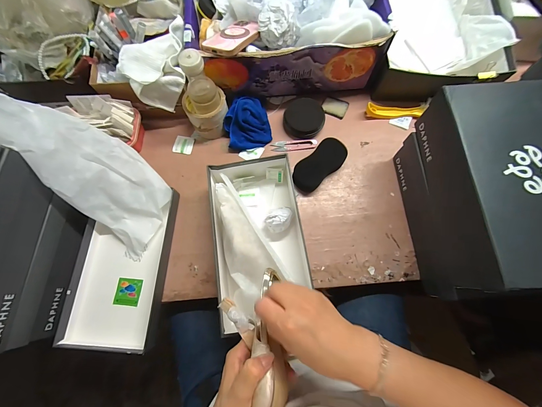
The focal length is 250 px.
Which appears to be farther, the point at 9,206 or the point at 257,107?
the point at 257,107

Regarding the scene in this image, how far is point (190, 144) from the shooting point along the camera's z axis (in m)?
0.574

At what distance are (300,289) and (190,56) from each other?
1.327ft

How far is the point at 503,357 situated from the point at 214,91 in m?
1.607

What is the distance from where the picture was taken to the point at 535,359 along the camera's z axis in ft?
3.179

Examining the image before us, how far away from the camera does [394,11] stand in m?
0.602

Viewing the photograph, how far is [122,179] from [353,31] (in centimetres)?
51.3

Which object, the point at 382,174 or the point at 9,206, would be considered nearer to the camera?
the point at 9,206

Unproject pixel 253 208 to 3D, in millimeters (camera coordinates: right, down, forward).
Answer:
(-37, 11, 524)

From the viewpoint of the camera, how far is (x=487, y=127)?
34.8cm

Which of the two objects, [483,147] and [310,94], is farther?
[310,94]

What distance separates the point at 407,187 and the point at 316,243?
21.7cm

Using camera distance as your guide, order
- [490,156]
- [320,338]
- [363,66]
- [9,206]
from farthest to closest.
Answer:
[363,66]
[9,206]
[490,156]
[320,338]

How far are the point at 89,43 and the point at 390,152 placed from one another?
2.193ft

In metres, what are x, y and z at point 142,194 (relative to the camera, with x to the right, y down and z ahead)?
(-0.255, -0.019, 0.489)

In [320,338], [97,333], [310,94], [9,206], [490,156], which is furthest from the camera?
[310,94]

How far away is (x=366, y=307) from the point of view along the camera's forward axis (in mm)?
504

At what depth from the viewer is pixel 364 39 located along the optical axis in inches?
18.40

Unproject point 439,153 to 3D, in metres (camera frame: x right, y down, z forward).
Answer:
(0.272, -0.081, 0.398)

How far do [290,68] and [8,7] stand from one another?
1.739 ft

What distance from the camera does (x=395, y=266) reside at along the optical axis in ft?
1.599

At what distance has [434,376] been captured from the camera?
242mm

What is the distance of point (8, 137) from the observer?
0.379 m
